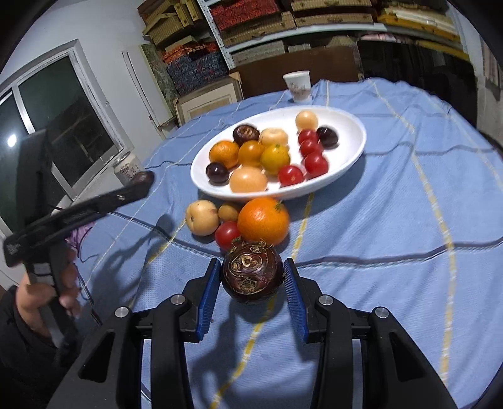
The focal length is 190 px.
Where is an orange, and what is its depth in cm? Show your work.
Pixel: (264, 219)
Endpoints: (238, 216), (289, 224)
Size in the image = √((289 − 238)² + (224 − 216)²) = 52 px
Real size ≈ 4.4 cm
Depth = focal length × real size ÷ size in the image = 190 × 4.4 ÷ 52 = 16.1 cm
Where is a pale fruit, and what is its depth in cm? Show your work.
Pixel: (201, 213)
Endpoints: (199, 200), (204, 235)
Size in the image = √((204 − 199)² + (235 − 200)²) = 35 px
Real size ≈ 3.9 cm
Depth = focal length × real size ÷ size in the image = 190 × 3.9 ÷ 35 = 21.2 cm
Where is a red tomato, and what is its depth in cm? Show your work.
Pixel: (290, 175)
Endpoints: (277, 178), (302, 172)
Size in the image = √((302 − 277)² + (178 − 172)²) = 26 px
Real size ≈ 2.6 cm
Depth = focal length × real size ÷ size in the image = 190 × 2.6 ÷ 26 = 19.0 cm
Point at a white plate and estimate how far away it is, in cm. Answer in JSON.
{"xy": [350, 128], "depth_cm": 23.3}
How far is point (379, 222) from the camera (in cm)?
15.1
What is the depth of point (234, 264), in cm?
11.5
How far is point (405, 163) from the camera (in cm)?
17.8
